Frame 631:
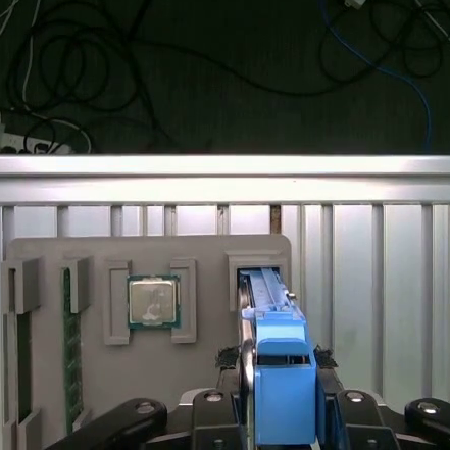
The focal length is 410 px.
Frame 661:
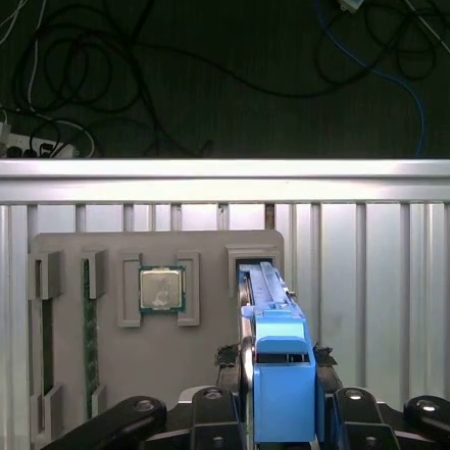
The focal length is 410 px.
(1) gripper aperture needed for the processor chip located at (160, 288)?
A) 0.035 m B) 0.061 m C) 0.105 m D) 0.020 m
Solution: A
